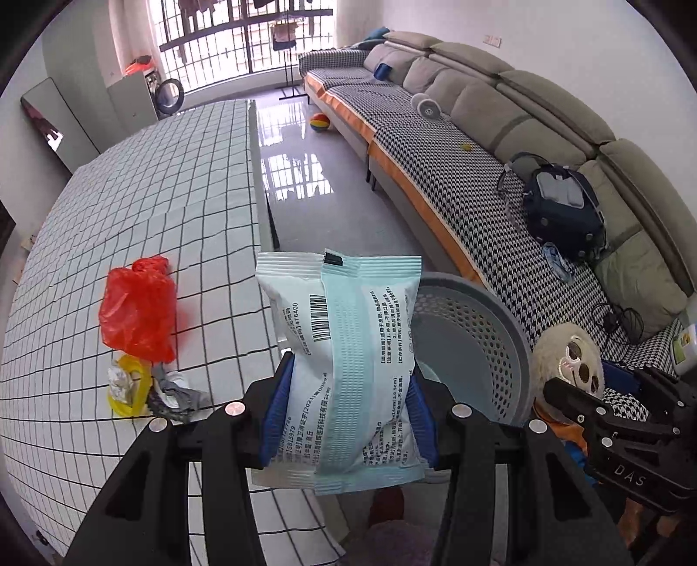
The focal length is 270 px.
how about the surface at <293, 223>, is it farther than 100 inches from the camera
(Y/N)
N.
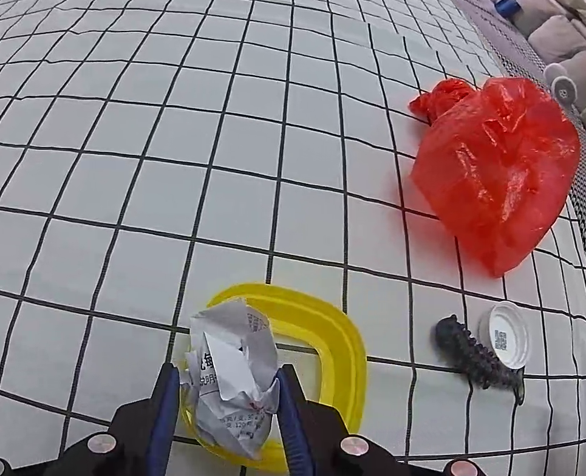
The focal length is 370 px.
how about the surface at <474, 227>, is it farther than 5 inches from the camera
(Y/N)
Y.
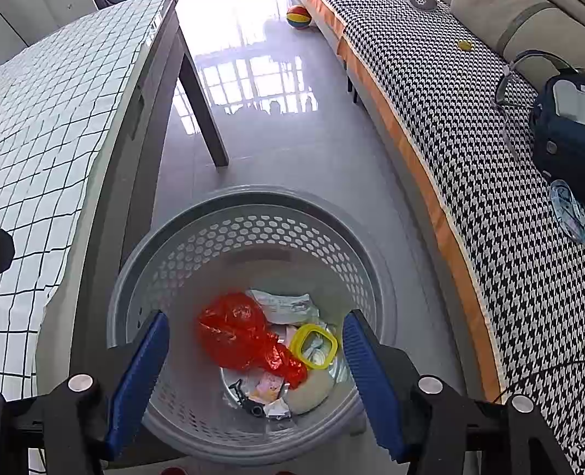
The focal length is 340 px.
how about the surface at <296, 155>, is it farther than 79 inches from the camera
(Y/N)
N.
